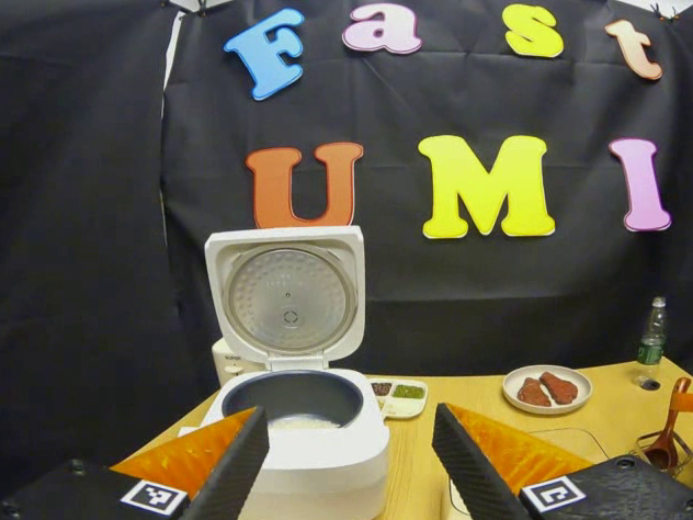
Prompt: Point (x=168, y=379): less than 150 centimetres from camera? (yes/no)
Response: yes

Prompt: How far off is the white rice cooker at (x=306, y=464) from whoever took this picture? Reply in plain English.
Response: In this image, the depth of the white rice cooker at (x=306, y=464) is roughly 26.4 centimetres.

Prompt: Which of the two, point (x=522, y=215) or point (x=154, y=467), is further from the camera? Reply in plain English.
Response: Of point (x=522, y=215) and point (x=154, y=467), the more remote from the camera is point (x=522, y=215).

